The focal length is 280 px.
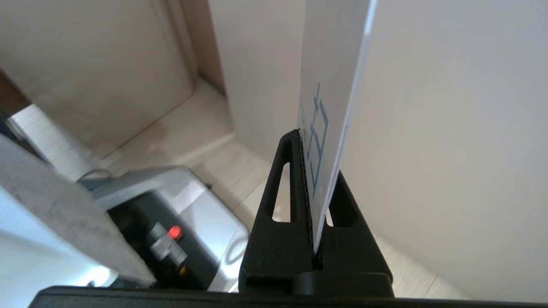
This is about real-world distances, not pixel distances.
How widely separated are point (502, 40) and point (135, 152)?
1.037 meters

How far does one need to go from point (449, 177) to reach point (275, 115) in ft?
1.246

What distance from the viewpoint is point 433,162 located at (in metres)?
0.424

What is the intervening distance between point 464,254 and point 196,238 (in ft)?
1.907

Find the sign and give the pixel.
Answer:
[329,111]

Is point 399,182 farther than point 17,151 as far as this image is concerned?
Yes

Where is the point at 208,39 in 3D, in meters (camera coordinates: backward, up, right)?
(-0.878, 0.375, -0.209)

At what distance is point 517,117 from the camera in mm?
290

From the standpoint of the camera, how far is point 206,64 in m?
1.012

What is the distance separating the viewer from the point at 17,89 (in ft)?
2.061

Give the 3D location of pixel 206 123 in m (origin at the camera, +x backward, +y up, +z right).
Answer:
(-1.046, 0.122, -0.255)

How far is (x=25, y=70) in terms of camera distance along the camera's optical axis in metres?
0.617

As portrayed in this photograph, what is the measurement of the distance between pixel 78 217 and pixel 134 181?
36.8 centimetres

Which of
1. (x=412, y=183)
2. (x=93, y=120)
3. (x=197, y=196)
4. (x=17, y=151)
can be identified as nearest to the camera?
(x=17, y=151)

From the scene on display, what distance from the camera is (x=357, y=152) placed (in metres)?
0.540

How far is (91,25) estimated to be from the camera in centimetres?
66.2

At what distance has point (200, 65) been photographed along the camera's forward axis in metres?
1.061

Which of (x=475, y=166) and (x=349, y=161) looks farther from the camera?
(x=349, y=161)
